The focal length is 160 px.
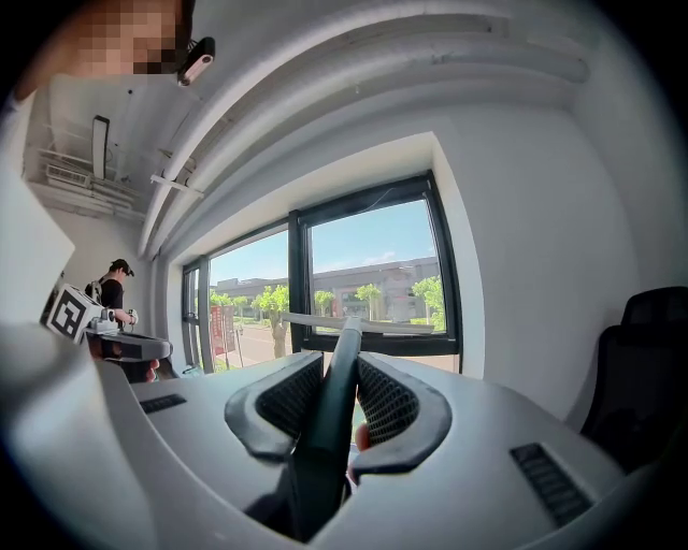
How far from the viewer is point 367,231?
96.3 cm

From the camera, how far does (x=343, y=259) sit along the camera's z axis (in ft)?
3.335

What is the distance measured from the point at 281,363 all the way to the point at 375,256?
2.932 ft

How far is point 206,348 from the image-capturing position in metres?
1.660

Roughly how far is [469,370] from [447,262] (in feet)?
1.621

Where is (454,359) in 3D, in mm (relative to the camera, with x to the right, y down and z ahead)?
(573, 441, 663)

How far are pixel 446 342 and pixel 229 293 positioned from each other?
6.434 feet

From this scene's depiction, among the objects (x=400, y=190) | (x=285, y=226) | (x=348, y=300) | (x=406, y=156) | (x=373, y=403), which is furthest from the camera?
(x=285, y=226)

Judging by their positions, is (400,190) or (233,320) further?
(233,320)

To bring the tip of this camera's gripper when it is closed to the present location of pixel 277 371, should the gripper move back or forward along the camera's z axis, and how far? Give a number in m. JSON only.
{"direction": "back", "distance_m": 0.032}

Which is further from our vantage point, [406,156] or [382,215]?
[382,215]

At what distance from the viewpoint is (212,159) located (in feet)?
2.374

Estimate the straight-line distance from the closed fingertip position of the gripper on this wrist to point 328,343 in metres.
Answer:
0.913

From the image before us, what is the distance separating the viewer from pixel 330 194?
0.975 metres

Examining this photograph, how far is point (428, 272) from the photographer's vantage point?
2.643 ft

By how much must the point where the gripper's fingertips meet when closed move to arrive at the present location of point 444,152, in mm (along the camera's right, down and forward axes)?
(413, -522, 377)

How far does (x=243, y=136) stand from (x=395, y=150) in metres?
0.787

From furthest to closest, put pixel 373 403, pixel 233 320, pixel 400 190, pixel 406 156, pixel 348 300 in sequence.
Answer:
1. pixel 233 320
2. pixel 348 300
3. pixel 400 190
4. pixel 406 156
5. pixel 373 403

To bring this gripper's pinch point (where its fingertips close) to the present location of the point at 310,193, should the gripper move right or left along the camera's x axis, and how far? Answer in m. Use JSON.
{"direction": "left", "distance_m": 0.182}

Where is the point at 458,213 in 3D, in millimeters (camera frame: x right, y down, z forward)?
(450, -224, 520)

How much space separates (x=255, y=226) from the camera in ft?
4.214

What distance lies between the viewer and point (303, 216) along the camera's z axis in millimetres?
1075

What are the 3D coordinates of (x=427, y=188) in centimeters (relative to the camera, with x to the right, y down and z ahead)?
(46.7, -45.0, 75.7)

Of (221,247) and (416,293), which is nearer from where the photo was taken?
(416,293)

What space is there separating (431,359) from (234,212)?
1.567 metres

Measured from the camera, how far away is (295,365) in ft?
0.273

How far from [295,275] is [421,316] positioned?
31.58 inches
